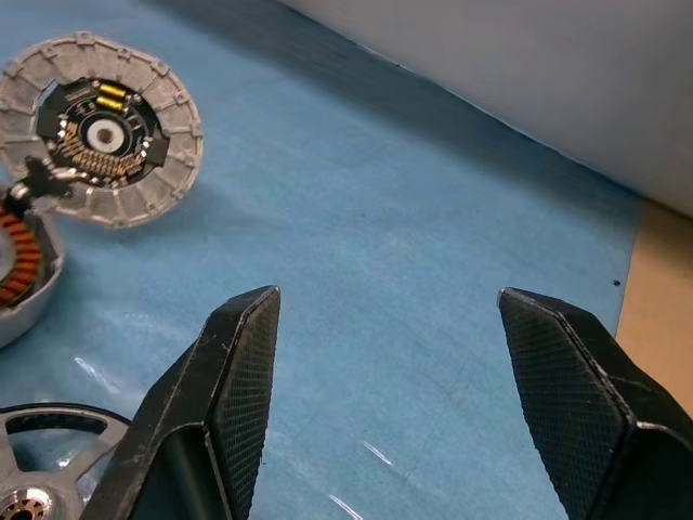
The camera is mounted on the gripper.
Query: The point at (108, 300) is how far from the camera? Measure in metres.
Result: roughly 0.204 metres
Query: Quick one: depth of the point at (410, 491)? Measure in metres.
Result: roughly 0.169 metres
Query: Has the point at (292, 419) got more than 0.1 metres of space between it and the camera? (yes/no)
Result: yes
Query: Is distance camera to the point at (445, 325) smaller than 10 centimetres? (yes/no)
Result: no
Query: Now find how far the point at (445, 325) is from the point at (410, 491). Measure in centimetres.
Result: roughly 9.1 centimetres
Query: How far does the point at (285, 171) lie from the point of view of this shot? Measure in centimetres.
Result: roughly 31.1 centimetres
